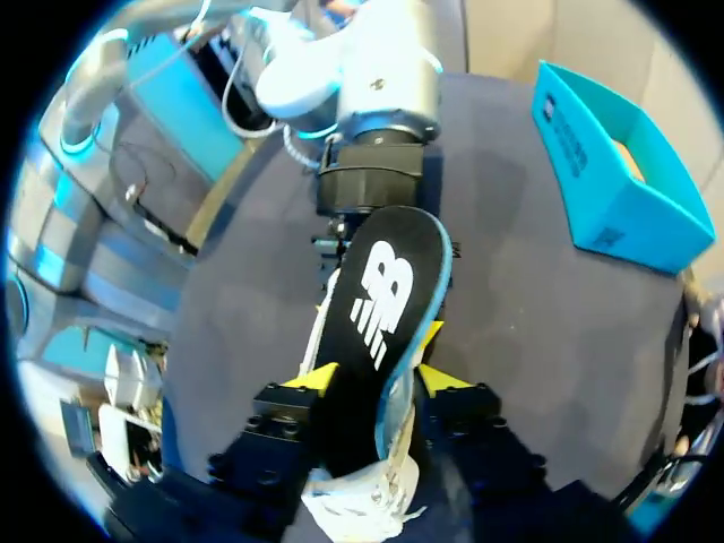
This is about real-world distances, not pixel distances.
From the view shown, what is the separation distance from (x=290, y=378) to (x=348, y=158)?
0.24 metres

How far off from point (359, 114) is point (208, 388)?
0.40 m

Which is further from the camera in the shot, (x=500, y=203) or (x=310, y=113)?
(x=500, y=203)

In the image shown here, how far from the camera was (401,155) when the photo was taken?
0.522 ft

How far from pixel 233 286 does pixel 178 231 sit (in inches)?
83.60

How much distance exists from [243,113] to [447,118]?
2.60m

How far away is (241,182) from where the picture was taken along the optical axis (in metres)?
0.43

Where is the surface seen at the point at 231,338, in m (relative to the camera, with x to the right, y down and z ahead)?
(-0.214, 0.088, 0.292)

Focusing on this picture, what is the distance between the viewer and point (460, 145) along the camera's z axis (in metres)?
0.34

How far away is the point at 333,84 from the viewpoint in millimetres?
190

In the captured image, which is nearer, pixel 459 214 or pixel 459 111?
pixel 459 214

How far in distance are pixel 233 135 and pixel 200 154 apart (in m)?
0.46

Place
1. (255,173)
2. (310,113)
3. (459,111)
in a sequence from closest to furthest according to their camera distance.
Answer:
(310,113) < (459,111) < (255,173)

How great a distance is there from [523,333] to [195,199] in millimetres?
2575

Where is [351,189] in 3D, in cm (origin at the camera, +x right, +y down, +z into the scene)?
(-1.6, -5.3, 13.4)

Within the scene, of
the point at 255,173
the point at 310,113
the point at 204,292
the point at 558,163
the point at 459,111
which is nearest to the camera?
the point at 310,113

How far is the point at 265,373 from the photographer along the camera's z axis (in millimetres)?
262

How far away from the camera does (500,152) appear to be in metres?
0.32

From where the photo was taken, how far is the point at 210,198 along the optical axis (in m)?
1.81

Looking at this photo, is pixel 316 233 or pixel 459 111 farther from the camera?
pixel 459 111

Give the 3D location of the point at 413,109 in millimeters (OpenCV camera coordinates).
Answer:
(27, -131, 150)

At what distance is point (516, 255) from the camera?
253 millimetres

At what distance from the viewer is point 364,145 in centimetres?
16.5
